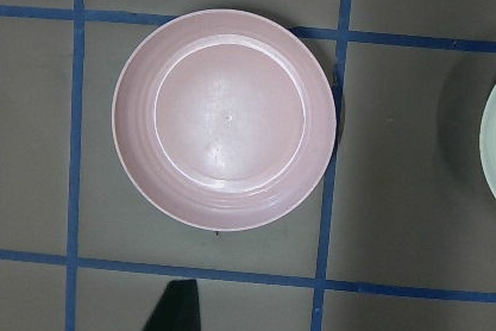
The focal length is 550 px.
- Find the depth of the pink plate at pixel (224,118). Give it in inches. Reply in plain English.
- The distance from the camera to the pink plate at pixel (224,118) is 20.3in.
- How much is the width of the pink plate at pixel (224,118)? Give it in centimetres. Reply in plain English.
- The estimated width of the pink plate at pixel (224,118) is 20.4cm.
